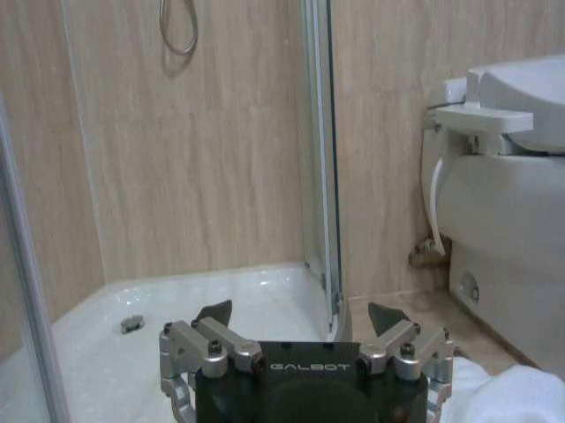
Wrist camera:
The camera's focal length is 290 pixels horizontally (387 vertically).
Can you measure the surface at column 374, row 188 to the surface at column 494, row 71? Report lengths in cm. around 46.0 cm
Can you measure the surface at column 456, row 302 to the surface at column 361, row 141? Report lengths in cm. around 56.3 cm
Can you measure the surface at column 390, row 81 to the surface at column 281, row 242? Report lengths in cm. around 60.8 cm
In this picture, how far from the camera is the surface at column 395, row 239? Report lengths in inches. around 44.4 in
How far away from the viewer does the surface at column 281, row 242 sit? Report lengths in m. around 1.113 m
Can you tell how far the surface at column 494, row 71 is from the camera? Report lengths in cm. around 74.7 cm
